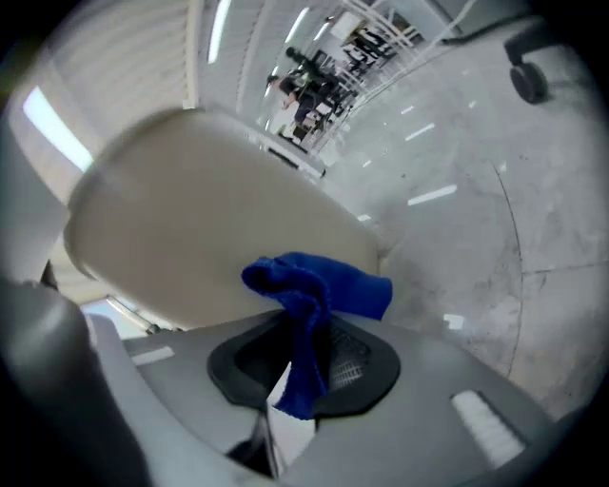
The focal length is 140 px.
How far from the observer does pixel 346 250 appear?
0.194m

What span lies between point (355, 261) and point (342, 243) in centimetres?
3.3

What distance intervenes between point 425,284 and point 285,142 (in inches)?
31.36

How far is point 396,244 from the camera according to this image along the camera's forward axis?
21.3 cm

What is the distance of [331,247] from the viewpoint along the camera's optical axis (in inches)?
7.14

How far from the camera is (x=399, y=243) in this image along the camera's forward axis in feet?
0.684

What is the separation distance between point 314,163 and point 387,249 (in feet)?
2.173

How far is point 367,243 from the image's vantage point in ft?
0.732

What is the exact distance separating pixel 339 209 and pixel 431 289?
0.536 feet

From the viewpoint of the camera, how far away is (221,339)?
0.062 m

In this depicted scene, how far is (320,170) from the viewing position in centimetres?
73.0

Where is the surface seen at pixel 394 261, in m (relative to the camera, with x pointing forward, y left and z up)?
(0.204, -0.134, -0.032)

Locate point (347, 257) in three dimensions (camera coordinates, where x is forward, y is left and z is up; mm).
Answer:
(192, -54, -23)

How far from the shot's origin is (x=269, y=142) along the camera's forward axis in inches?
24.84
